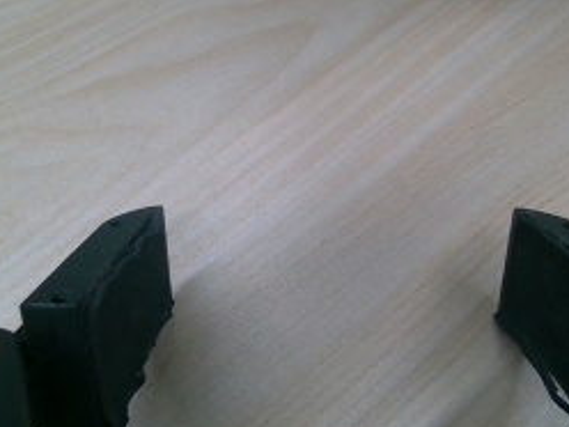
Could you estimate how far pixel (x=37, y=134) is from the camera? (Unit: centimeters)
About 13.0 centimetres from the camera.
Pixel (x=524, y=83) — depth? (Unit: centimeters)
13.8 centimetres.
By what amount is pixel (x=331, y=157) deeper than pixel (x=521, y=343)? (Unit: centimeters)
I'd say 3.2 centimetres.
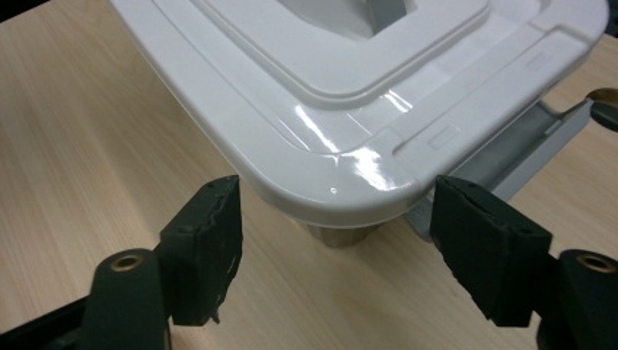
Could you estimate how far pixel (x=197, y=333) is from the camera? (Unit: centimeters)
About 20.2 centimetres from the camera.
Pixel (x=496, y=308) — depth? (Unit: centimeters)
7.1 centimetres.
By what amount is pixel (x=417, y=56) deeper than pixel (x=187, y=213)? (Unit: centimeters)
I'd say 5.8 centimetres.
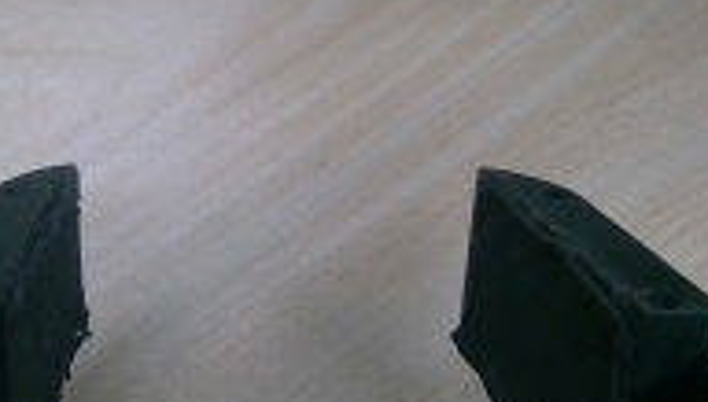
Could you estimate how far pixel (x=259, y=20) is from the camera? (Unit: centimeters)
About 14.7 centimetres from the camera.
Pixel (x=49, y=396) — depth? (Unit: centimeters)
7.9 centimetres.
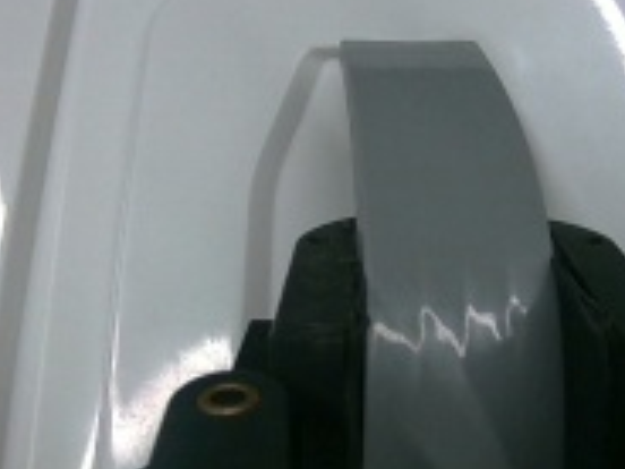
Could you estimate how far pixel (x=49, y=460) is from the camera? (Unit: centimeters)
About 12.5 centimetres from the camera.
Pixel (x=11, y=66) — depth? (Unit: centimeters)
14.8 centimetres.
